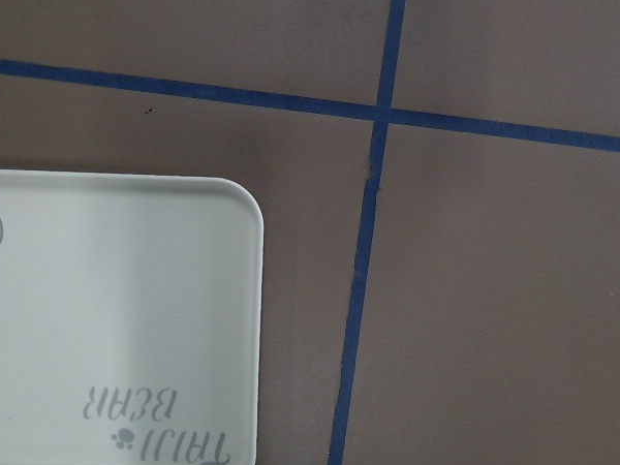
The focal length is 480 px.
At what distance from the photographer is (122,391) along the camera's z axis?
34.1cm

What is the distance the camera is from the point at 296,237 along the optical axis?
1.095 feet

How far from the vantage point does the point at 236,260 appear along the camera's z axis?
13.09 inches

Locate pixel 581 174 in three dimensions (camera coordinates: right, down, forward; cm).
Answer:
(18.9, -4.1, 33.0)

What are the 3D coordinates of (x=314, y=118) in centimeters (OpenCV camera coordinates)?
(0.3, -7.9, 33.0)

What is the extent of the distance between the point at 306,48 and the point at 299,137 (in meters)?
0.06

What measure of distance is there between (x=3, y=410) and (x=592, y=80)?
0.47m

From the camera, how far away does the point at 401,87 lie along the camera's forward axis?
328mm

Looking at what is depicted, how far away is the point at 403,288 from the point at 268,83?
0.17m

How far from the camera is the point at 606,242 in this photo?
1.092 feet

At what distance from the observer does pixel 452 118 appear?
328mm

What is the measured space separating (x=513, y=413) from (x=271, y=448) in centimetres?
17.5

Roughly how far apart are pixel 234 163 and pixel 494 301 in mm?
207

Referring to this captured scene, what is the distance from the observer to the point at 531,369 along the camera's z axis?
0.34 meters

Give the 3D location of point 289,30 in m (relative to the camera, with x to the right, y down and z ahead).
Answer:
(-0.014, -0.138, 0.326)

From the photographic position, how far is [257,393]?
33.9cm

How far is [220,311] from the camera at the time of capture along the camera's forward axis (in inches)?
13.20

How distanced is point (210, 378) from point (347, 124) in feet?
0.66
